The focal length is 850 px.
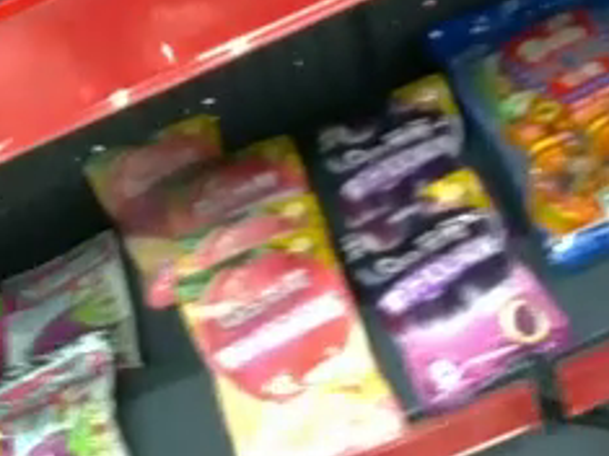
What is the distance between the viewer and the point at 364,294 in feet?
2.034

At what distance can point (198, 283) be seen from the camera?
616 millimetres

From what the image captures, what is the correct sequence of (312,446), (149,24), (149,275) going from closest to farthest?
1. (149,24)
2. (312,446)
3. (149,275)

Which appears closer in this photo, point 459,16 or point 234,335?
point 234,335

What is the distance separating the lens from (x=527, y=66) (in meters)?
0.667

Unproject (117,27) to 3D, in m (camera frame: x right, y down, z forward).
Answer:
(-0.052, -0.055, 0.240)

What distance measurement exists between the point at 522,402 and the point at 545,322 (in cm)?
5.6

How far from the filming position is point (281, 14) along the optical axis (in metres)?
0.248

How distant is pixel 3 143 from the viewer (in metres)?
0.247

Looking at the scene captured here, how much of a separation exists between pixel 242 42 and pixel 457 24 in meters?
0.485

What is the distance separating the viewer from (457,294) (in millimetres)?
596

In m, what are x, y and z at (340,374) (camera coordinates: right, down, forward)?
(0.024, 0.102, 0.582)

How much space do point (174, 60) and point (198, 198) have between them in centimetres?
44.7

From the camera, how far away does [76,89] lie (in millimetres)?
245

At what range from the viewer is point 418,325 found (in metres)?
0.593

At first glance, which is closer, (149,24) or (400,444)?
(149,24)

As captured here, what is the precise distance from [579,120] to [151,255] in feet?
1.102

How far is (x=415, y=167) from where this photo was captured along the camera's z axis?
2.165 feet

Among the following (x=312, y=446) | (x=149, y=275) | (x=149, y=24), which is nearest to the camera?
(x=149, y=24)

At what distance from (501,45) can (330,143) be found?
150 mm

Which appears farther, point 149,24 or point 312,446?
point 312,446

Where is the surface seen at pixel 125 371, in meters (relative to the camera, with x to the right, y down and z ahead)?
(-0.136, 0.110, 0.631)

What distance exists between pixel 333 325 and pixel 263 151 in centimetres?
17.8
